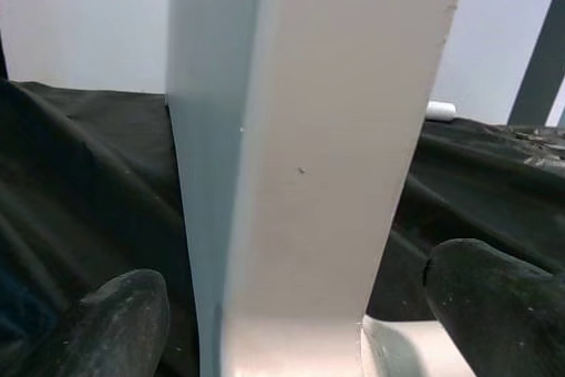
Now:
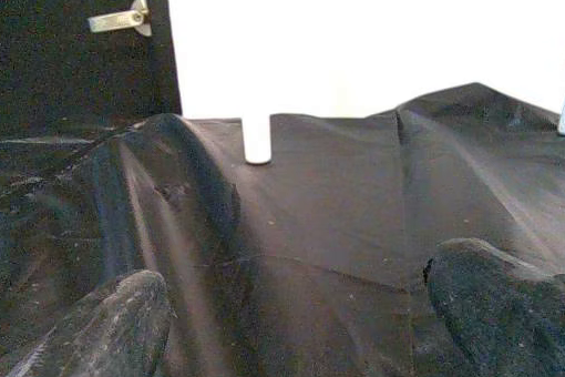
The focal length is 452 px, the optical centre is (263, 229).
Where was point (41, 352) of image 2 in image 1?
on the gripper
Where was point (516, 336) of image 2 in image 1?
on the gripper
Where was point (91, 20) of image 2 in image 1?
out of view
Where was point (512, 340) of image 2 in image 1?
on the gripper
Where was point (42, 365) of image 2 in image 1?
on the gripper
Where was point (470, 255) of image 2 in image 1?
on the gripper
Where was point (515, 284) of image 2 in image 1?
on the gripper
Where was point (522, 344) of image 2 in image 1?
on the gripper
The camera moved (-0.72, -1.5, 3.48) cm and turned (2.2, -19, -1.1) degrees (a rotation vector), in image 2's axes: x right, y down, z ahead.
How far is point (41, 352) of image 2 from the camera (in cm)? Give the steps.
In image 1: it moves with the camera, so can't triangulate
Depth by eye ≈ 6.5 cm
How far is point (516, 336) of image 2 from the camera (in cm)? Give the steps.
In image 1: it moves with the camera, so can't triangulate
Depth by eye ≈ 7.3 cm
